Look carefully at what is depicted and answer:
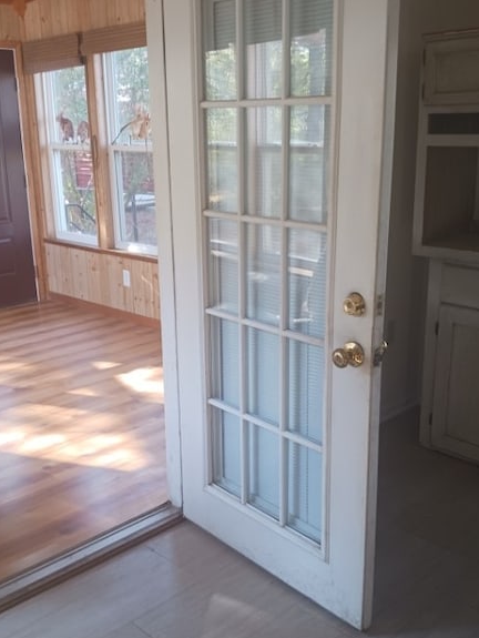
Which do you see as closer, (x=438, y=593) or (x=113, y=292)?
(x=438, y=593)

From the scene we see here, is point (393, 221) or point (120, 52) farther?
point (120, 52)

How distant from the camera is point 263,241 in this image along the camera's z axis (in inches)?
83.5

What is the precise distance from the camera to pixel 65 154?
5.77 meters

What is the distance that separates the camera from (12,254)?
596cm

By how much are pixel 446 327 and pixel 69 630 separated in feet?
6.24

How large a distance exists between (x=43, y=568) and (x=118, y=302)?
3.35 metres

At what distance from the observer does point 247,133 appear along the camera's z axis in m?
2.07

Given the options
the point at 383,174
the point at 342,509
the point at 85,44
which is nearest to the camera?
the point at 383,174

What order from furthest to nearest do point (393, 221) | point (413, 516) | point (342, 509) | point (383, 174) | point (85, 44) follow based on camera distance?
1. point (85, 44)
2. point (393, 221)
3. point (413, 516)
4. point (342, 509)
5. point (383, 174)

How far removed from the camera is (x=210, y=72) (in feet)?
6.99

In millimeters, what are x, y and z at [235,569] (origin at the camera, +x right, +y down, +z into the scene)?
(-13, 846, 2383)

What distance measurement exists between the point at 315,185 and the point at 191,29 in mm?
632

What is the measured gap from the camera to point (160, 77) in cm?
227

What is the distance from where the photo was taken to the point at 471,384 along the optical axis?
3018 mm

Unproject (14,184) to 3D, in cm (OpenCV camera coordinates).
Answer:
(-187, -112, 588)

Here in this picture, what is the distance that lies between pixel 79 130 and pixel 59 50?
60 centimetres

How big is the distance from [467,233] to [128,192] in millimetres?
2840

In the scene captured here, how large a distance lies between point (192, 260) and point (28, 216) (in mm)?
4087

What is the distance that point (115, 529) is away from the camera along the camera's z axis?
2.60 meters

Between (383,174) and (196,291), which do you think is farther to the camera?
(196,291)

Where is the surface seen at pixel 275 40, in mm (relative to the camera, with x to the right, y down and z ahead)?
(97, -755, 1939)

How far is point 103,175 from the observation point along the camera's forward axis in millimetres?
5333
